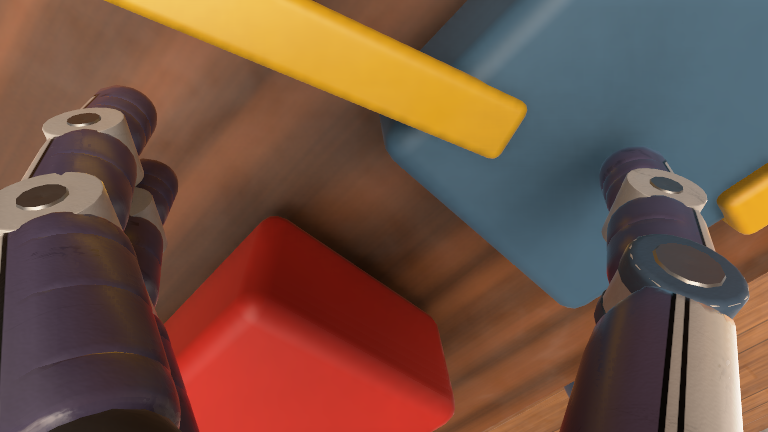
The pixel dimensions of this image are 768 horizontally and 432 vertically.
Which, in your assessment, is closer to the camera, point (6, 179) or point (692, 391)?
point (692, 391)

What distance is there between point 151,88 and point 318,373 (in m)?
0.146

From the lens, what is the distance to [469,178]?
0.147m

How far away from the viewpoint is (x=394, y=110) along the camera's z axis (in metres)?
0.128

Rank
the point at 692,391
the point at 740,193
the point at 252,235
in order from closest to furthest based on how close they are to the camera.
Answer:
the point at 692,391
the point at 740,193
the point at 252,235

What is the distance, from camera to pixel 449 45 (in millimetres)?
145

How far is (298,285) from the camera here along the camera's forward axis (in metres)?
0.180

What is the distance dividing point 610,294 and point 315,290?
0.420ft

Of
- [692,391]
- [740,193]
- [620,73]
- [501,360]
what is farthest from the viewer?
[501,360]

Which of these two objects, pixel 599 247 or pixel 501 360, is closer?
pixel 599 247

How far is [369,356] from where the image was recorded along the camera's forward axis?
18.5 cm

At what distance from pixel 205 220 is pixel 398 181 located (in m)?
0.107

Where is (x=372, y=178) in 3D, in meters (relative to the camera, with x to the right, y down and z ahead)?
(-0.006, -0.020, 0.218)

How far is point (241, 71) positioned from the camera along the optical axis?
183mm

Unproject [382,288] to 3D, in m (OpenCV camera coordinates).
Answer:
(-0.001, 0.041, 0.232)

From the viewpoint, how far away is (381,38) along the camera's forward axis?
0.386 ft

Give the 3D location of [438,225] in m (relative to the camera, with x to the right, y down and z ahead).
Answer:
(0.031, 0.005, 0.238)

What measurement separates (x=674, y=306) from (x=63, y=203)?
103mm

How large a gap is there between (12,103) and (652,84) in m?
0.257

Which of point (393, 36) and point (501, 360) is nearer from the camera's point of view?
point (393, 36)

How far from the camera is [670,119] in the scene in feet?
0.458

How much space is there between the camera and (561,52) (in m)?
0.125

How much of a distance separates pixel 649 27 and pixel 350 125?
12.4 centimetres
